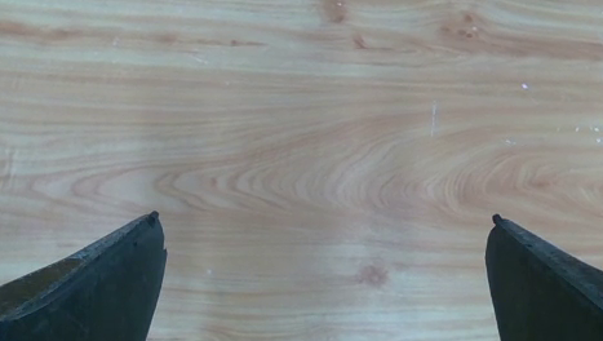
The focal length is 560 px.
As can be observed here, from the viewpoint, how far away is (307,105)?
33.1cm

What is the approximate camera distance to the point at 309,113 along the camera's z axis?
331 millimetres

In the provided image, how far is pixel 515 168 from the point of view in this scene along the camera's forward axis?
1.163ft

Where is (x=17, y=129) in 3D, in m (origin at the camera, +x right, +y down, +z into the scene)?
(-0.148, -0.021, 0.298)

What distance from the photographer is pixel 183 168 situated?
0.313 meters

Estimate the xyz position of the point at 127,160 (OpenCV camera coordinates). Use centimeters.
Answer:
(-9.4, -0.5, 30.8)

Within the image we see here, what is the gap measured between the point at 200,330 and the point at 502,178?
8.10 inches

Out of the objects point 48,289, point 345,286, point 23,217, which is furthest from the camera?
point 345,286

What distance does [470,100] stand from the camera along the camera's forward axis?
35.3cm

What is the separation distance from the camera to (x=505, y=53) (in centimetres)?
36.2

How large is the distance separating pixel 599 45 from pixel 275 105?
0.770 feet

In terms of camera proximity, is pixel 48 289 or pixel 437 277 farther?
pixel 437 277

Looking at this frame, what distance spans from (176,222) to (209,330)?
0.061 m

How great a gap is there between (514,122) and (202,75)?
20.1 centimetres

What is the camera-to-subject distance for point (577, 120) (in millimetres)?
368

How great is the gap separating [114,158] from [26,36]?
0.261 ft

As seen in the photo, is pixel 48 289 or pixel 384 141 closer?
pixel 48 289

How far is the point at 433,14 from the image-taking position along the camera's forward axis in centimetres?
35.4

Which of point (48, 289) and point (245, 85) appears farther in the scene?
point (245, 85)

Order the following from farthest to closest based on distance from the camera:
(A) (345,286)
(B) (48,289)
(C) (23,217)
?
(A) (345,286) → (C) (23,217) → (B) (48,289)

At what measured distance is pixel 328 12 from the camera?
13.37 inches

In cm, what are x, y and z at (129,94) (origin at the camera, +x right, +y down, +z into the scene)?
(-9.4, -4.2, 31.1)

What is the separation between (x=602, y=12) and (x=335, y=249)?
0.256 metres
